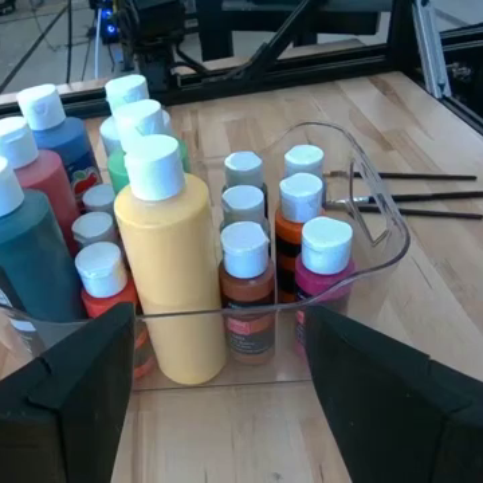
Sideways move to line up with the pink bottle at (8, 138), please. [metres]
left: 0.110 metres
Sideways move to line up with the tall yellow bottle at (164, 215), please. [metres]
left: 0.018 metres
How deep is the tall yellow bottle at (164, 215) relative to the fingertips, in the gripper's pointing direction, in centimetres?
about 10.2 centimetres
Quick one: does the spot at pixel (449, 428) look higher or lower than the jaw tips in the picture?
lower
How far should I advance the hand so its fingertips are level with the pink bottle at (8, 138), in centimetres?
about 15.7 centimetres
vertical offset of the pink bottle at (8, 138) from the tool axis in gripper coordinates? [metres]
up: 0.028 metres
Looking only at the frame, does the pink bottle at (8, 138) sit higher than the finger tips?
yes
